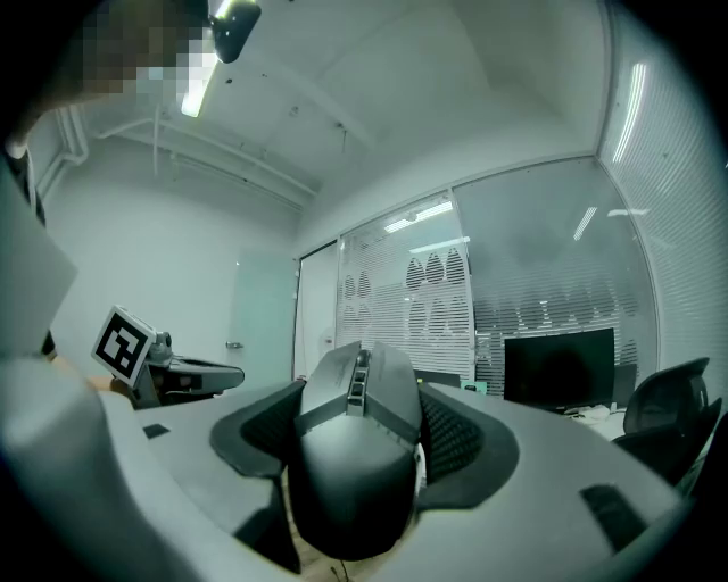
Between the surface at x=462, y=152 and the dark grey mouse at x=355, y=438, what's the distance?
1.842 m
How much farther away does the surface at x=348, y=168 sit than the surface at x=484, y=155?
1.053 m
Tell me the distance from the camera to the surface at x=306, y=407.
0.075 m
